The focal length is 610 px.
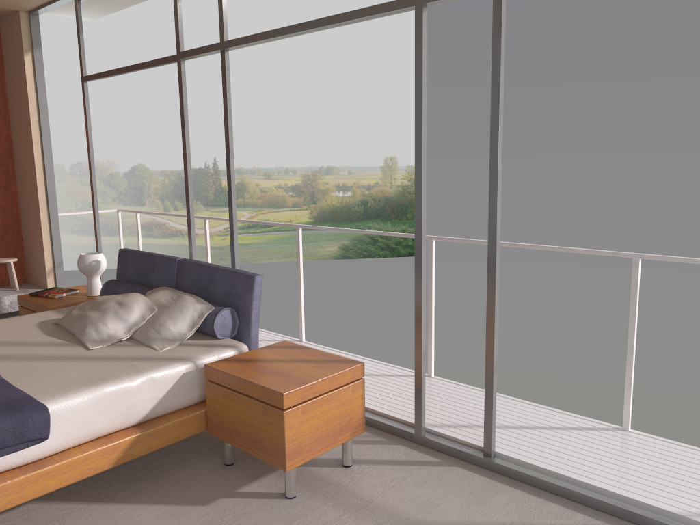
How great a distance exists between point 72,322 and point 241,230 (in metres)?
20.0

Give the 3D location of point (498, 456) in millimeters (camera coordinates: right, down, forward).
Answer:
(784, 1022, 3195)

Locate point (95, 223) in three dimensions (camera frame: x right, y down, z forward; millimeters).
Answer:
(-2490, -378, 5928)

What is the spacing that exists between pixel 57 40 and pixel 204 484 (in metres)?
22.7

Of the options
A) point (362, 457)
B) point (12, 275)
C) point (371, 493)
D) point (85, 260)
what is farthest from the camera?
point (12, 275)

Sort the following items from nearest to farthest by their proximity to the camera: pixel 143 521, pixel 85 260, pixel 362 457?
pixel 143 521 → pixel 362 457 → pixel 85 260

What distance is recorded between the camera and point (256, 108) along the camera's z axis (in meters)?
22.9

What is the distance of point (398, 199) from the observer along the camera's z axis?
79.5 ft

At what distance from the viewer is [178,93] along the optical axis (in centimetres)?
2242

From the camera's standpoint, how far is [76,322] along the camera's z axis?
3718mm

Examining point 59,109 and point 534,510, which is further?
point 59,109

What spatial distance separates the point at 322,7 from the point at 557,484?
2248 cm

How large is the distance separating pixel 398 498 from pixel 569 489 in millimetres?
807

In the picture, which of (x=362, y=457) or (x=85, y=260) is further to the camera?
(x=85, y=260)

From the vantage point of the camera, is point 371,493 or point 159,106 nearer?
point 371,493

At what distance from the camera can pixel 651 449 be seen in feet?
10.5

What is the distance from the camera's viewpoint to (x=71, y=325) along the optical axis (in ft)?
12.3

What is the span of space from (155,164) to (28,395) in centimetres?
2121

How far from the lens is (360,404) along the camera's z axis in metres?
3.17

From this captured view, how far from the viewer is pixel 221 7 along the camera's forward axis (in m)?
4.18

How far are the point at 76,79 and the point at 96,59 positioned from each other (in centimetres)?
101

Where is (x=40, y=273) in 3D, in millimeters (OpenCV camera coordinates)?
(-3414, 117, 6690)

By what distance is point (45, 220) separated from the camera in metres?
6.52
